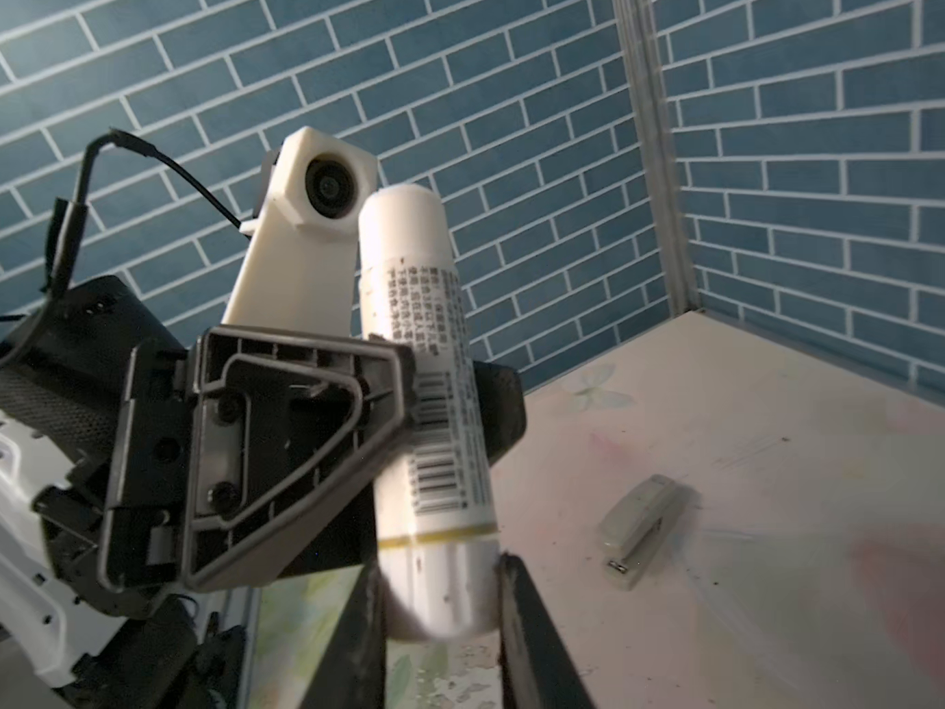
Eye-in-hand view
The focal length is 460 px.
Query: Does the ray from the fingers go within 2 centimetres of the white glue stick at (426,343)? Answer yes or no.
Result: No
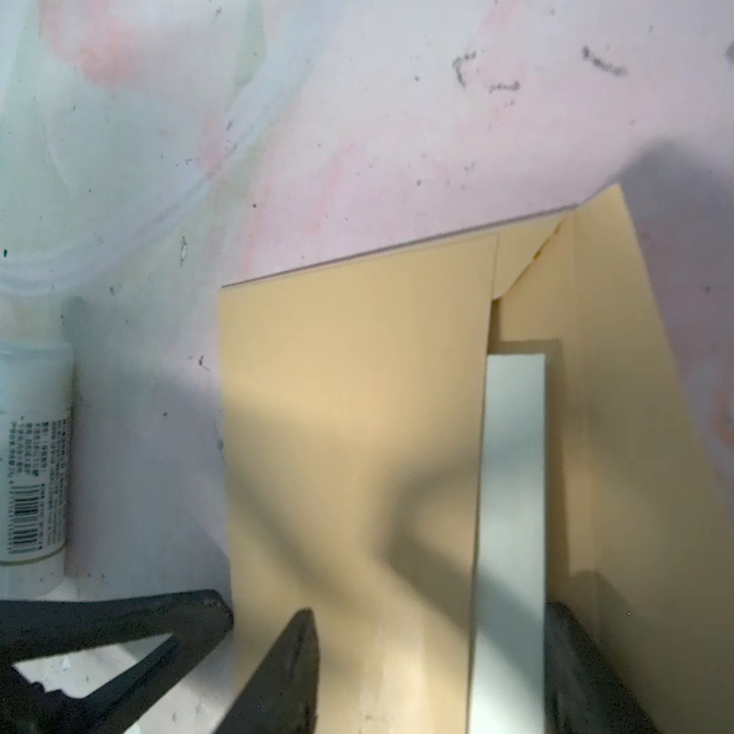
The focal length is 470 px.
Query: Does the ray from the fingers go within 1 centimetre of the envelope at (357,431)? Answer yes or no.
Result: No
